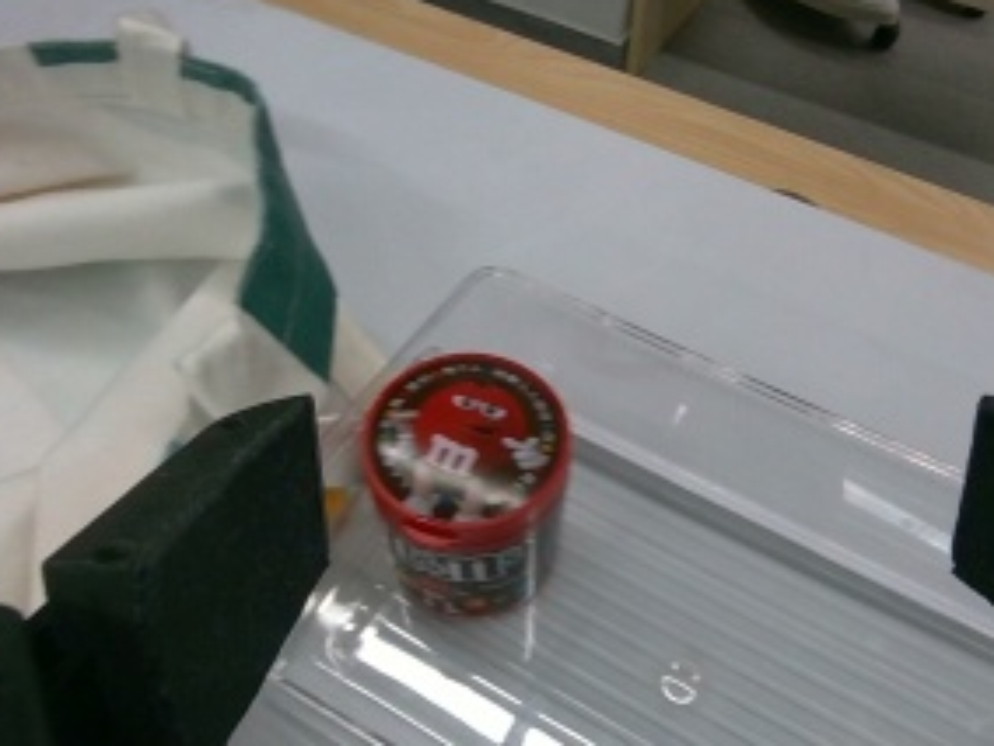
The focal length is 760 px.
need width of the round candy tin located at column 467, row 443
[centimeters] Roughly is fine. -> 6 centimeters
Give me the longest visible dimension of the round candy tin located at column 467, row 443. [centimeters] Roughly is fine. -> 9 centimeters
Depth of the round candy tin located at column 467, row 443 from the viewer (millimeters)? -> 228 millimeters
